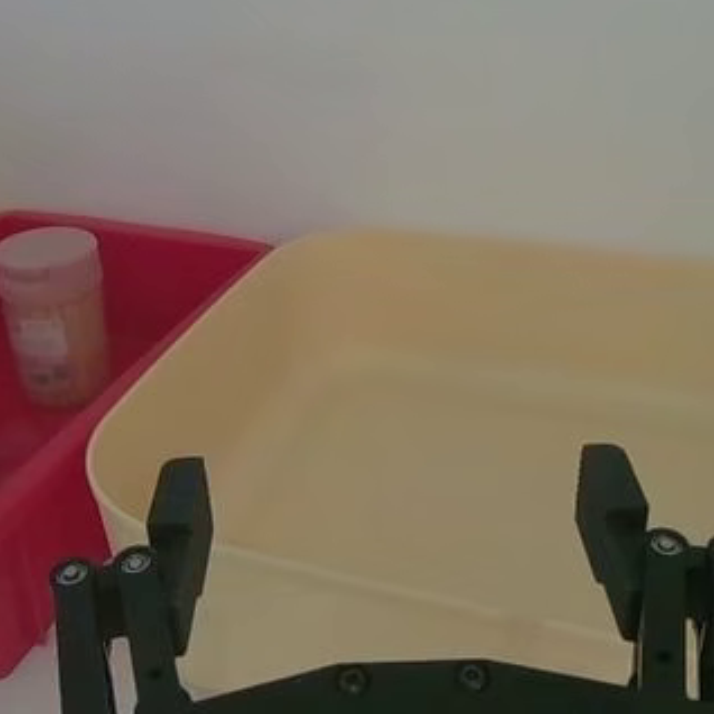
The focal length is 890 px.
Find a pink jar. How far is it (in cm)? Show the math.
Position in the image: (48, 266)
Edge pixels: (42, 230), (69, 406)
Size in pixels = √((69 − 42)² + (406 − 230)²) = 178 px
True size ≈ 8.9 cm
Distance = focal length × true size ÷ size in pixels = 890 × 8.9 ÷ 178 = 44.5 cm
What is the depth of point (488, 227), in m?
0.460
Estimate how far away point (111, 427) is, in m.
0.310
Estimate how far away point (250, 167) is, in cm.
48.3
